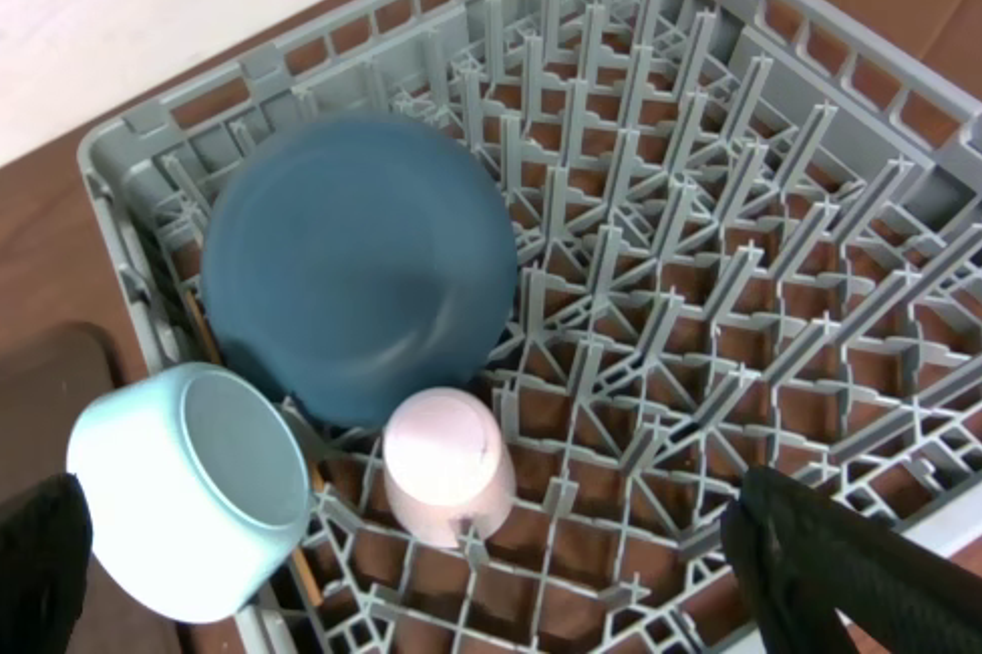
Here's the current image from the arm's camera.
Hey, how wide's the pink cup? roughly 6.1 centimeters
checking depth order, the pale green bowl or the blue dish nearer the camera? the pale green bowl
Estimate how far from the lens the pink cup is. roughly 30.6 centimeters
